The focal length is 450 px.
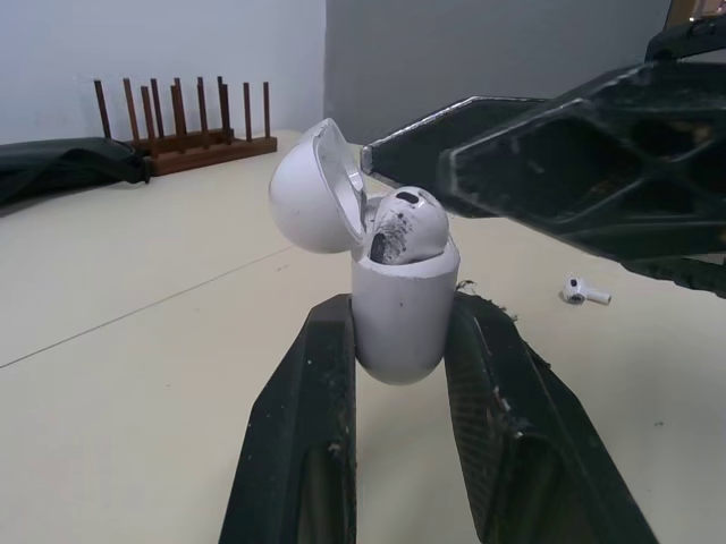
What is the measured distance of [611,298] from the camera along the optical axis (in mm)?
292

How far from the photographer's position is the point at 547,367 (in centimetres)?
6.9

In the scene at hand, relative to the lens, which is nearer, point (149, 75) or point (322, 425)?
point (322, 425)

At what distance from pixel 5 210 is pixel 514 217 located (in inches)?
19.27

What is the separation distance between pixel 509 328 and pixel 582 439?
0.021 m

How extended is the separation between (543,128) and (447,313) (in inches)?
1.38

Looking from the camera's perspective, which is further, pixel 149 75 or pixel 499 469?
pixel 149 75

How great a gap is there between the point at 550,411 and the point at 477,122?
0.059 m

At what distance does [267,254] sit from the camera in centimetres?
33.4

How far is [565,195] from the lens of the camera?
0.075 metres

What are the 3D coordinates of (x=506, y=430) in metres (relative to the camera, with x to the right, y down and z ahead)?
(0.019, 0.022, 0.061)

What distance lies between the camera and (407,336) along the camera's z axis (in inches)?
3.15

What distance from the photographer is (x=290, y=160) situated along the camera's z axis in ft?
0.258

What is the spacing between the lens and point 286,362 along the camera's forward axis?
0.072 metres

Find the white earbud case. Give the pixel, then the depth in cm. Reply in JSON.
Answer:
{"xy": [403, 306], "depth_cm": 7.7}

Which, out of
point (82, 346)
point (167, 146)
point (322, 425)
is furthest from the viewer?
point (167, 146)

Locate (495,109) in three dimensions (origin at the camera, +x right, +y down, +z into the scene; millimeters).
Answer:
(27, -34, 92)

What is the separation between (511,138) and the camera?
7.2 centimetres
